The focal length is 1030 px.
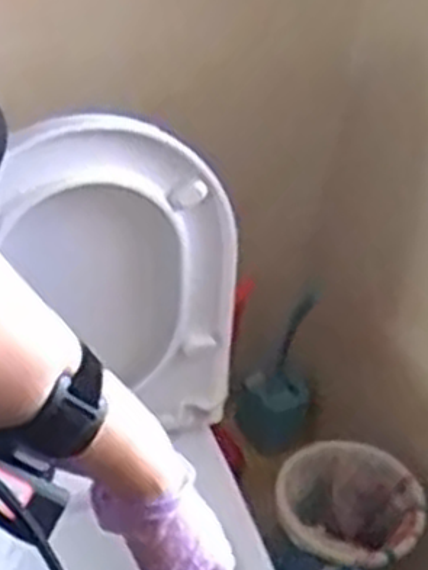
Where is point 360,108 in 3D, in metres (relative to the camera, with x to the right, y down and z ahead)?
(0.202, -0.243, 1.463)

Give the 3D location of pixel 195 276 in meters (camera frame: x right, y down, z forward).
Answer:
(-0.021, -0.009, 1.140)

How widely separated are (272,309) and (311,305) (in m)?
0.10

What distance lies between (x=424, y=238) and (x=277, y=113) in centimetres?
34.4

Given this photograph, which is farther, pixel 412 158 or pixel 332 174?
pixel 332 174

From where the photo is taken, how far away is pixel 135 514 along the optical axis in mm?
589

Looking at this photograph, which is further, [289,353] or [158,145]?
[289,353]

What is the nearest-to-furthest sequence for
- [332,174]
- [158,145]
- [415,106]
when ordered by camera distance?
[158,145]
[415,106]
[332,174]

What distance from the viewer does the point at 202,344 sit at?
1.20m

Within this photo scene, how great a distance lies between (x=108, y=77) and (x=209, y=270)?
41.1 centimetres

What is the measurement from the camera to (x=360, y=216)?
4.845 feet

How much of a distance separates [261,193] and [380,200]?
0.815 feet

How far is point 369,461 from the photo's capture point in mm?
1487

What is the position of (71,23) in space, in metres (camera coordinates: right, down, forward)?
(-0.187, -0.341, 1.384)

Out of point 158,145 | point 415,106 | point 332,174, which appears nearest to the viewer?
point 158,145

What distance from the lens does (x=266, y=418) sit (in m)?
1.74

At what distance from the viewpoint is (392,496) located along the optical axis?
144.7 cm

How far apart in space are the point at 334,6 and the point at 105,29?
1.051 feet

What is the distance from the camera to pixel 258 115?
1.59m

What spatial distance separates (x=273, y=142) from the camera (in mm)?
1596

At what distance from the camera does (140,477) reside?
0.58 meters

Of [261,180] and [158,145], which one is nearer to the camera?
[158,145]

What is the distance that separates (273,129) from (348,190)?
0.17m
